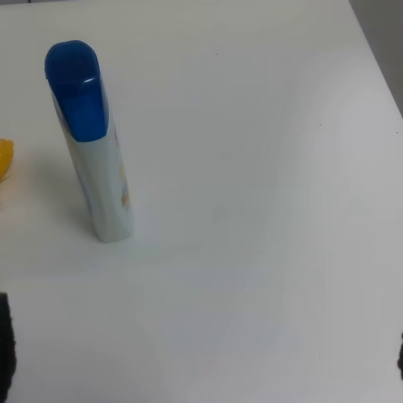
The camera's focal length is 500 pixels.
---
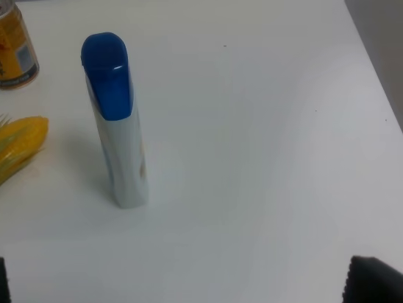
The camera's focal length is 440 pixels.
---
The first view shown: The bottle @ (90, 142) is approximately 32 mm in width.
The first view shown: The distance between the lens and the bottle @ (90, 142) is 322 mm.
